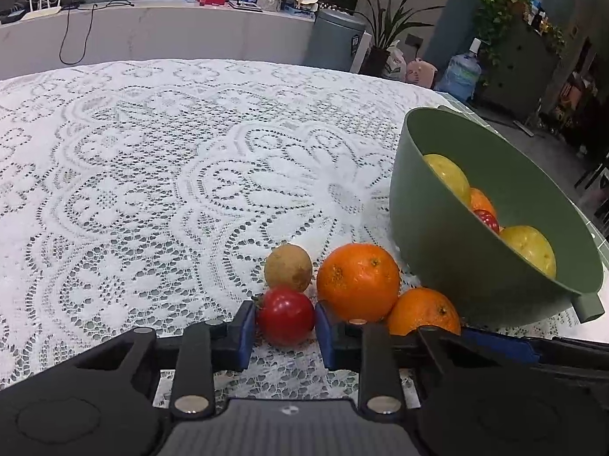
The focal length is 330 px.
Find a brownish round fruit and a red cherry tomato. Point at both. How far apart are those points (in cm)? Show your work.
Brownish round fruit: pixel (288, 263), depth ~ 16.9 cm
Red cherry tomato: pixel (286, 311), depth ~ 14.1 cm
Offset across the image ~ 1.8 cm
Depth offset = 16.9 - 14.1 = 2.8 cm
Straight-line distance = sqrt(offset across the image**2 + depth offset**2) = sqrt(1.8**2 + 2.8**2) = 3.3 cm
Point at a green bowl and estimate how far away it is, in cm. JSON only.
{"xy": [457, 256], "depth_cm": 16.1}
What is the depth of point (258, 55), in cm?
151.1
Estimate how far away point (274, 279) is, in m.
0.170
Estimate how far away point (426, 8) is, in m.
1.646
